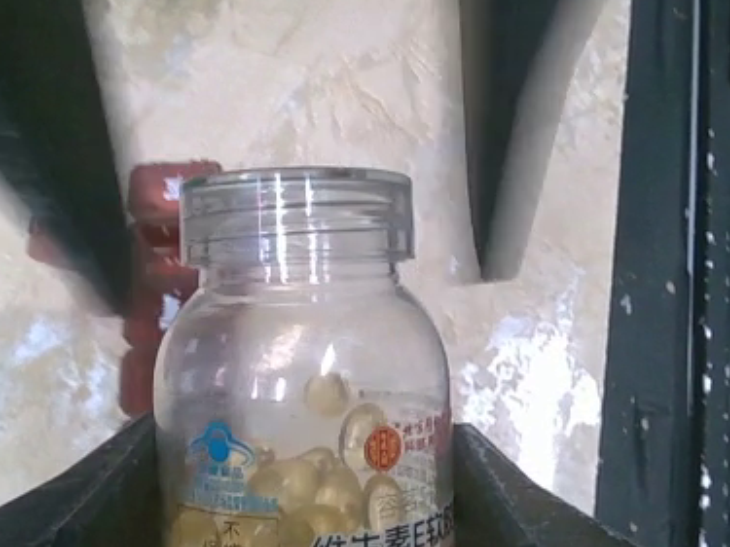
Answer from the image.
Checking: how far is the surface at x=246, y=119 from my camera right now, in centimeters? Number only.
37.1
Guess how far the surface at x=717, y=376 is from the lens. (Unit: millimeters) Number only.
320
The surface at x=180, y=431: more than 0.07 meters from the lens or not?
Yes
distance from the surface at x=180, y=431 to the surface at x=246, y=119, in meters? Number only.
0.276
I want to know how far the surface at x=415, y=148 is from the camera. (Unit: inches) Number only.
14.5
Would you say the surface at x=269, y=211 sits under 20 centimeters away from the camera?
Yes
